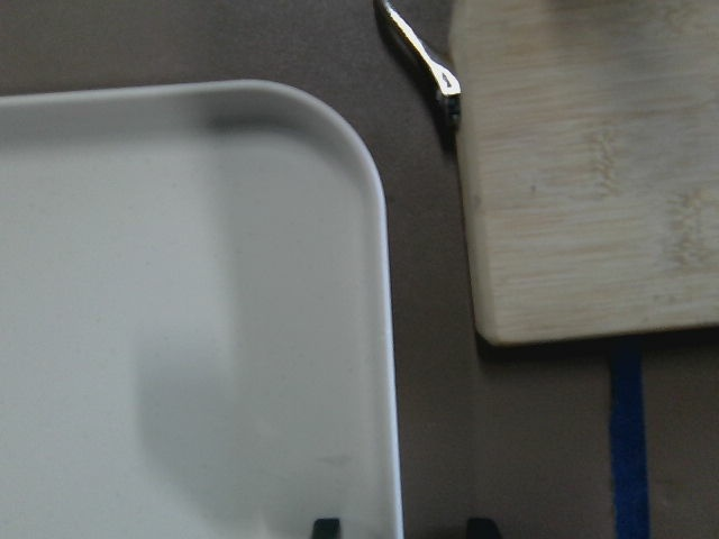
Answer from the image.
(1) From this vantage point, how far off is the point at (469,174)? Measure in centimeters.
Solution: 13.1
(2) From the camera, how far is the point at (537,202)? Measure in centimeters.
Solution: 12.9
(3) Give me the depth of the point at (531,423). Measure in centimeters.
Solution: 14.4
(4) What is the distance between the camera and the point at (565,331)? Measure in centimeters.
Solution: 13.0
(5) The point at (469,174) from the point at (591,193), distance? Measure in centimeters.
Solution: 3.0
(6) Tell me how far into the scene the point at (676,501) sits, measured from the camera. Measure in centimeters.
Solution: 14.4
